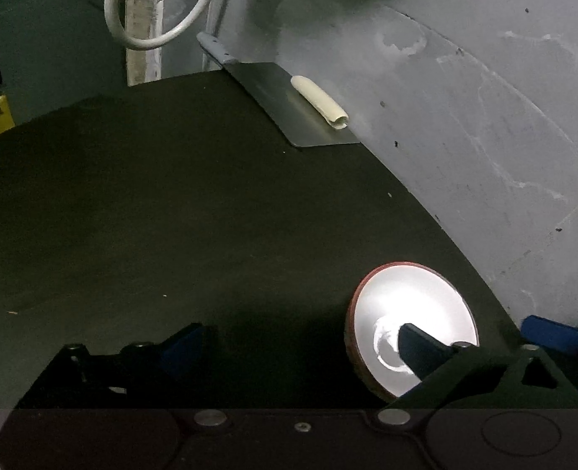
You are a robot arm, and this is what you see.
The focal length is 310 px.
The distance from the camera to the pale tube at pixel <320, 101> is 0.31 m.
From where the picture was taken, the cleaver at pixel <291, 109> is about 0.31 m away.
The camera is separated from the bowl at pixel <418, 297> by 0.18 m.
Of the surface at <369, 55> and the surface at <122, 326>, the lower depth value goes to the surface at <122, 326>.
The z-distance from the camera to the surface at <231, 116> is 0.29 m.
